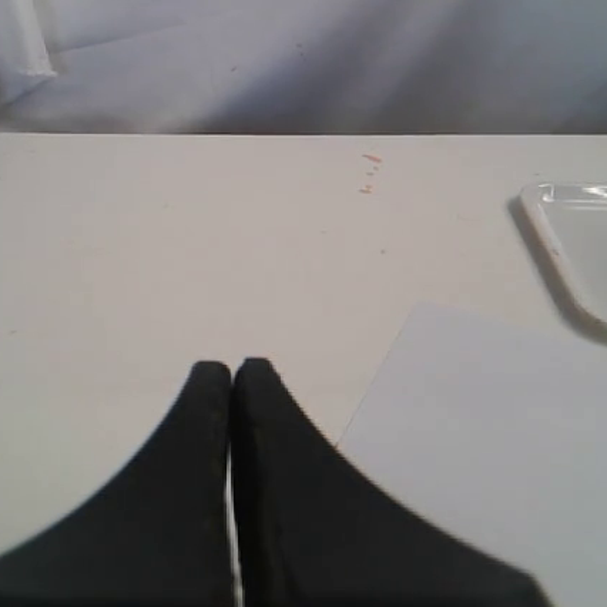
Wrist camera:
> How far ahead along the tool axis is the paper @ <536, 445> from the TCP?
19.3 centimeters
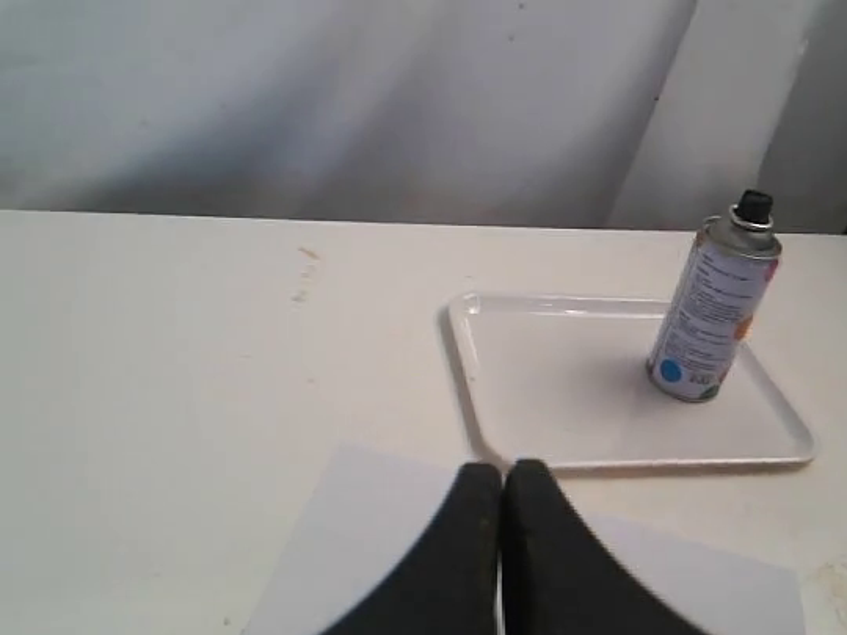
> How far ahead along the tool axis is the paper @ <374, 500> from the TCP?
30.4 centimeters
